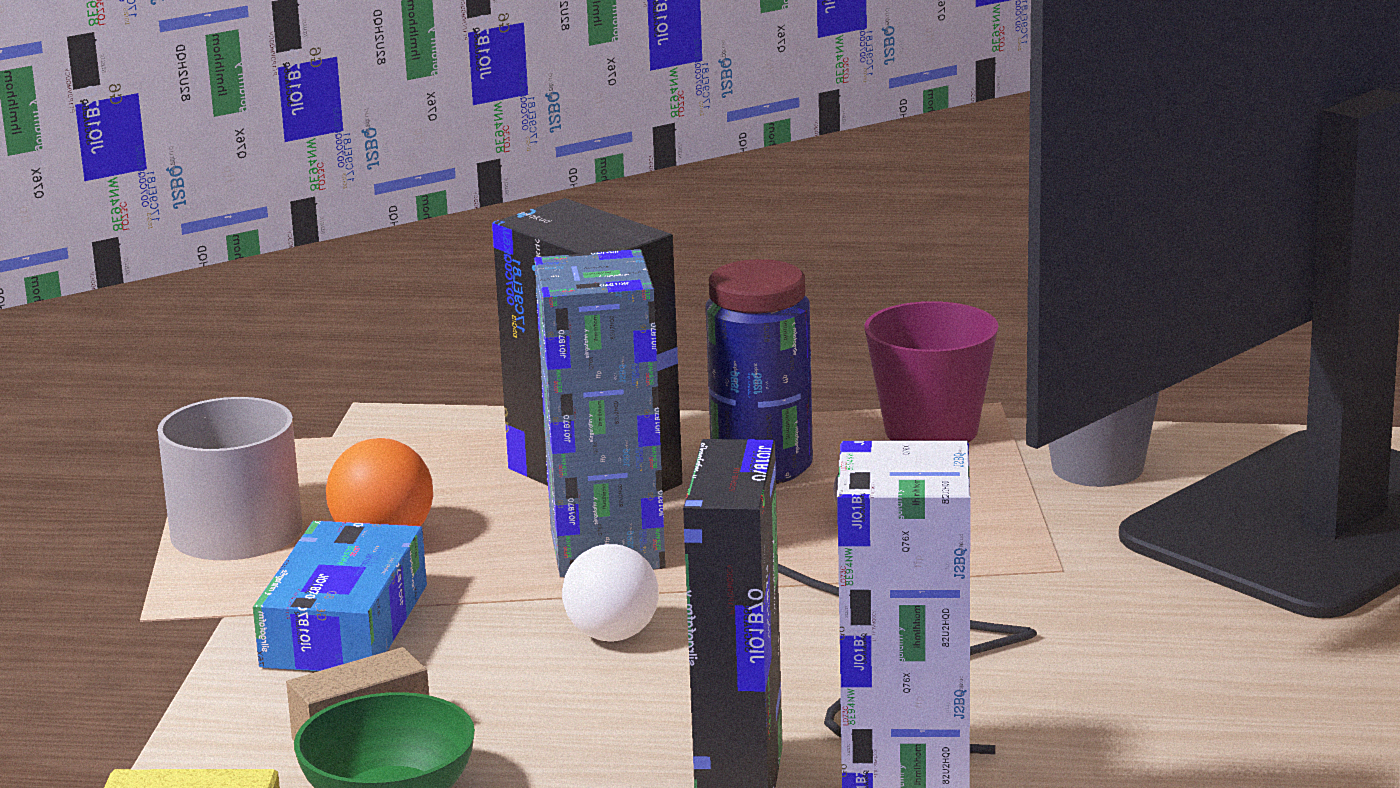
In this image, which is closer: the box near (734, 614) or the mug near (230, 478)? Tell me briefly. Pretty sure it's the box.
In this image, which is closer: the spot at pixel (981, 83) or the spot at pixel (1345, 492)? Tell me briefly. Pretty sure it's the spot at pixel (1345, 492).
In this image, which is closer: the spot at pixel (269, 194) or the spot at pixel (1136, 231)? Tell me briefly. Pretty sure it's the spot at pixel (1136, 231).
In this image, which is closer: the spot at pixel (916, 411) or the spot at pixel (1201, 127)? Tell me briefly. Pretty sure it's the spot at pixel (1201, 127).
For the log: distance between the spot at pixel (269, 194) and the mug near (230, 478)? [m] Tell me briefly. I'd say 2.81 m.
